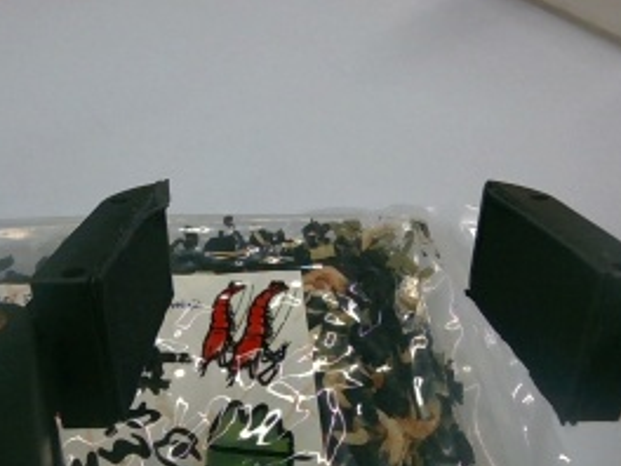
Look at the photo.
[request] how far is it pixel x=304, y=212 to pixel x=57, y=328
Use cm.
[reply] Around 17.5 centimeters, point to point.
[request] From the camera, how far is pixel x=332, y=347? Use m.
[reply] I'd estimate 0.172 meters.
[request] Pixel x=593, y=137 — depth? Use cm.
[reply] Approximately 30.6 centimeters.
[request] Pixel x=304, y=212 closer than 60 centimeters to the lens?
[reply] Yes.
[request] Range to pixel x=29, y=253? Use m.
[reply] Estimated at 0.206 meters.
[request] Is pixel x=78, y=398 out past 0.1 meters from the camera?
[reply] No.
